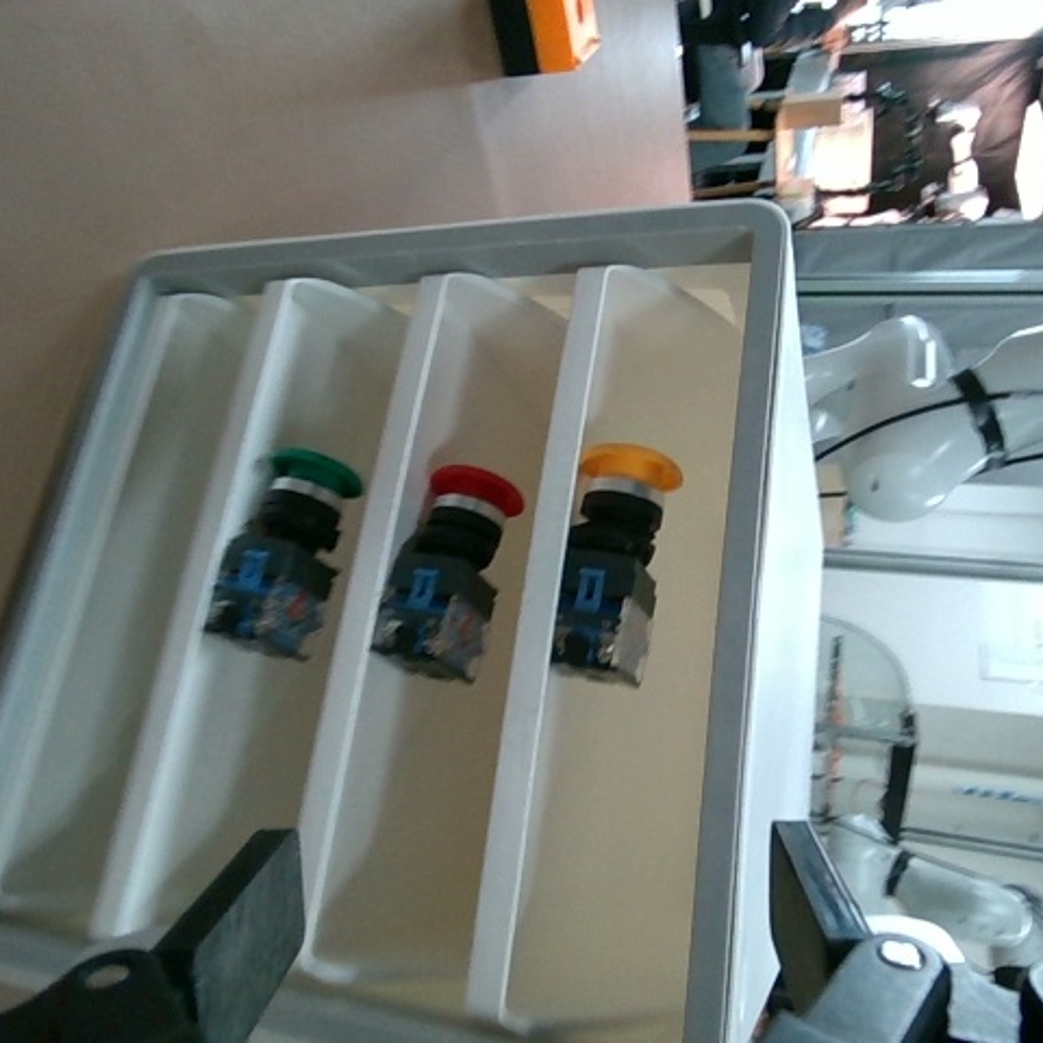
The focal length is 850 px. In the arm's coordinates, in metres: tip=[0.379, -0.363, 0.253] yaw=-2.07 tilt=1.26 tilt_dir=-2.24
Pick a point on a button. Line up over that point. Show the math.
Button: at (609, 561)
Going straight down, the gripper lands: left of the picture
Gap right in the picture ≈ 0.122 m
Gap up in the picture ≈ 0.022 m
Picture right, in the arm's axes = (cos(yaw), sin(yaw)) = (cos(-2.07), sin(-2.07)) = (-0.479, -0.878)
Picture up, in the arm's axes = (-sin(yaw), cos(yaw)) = (0.878, -0.479)
Move = gap right × picture right + gap up × picture up = 0.122 × (-0.479, -0.878) + 0.022 × (0.878, -0.479) = (-0.039, -0.118) m
Goal = tip + move = (0.379, -0.363) + (-0.039, -0.118) = (0.340, -0.481) m
Distance to move = √((-0.039)² + (-0.118)²) = 0.124 m
Lined up to begin with (within 0.02 m)? 0.124 ≥ 0.02, so no
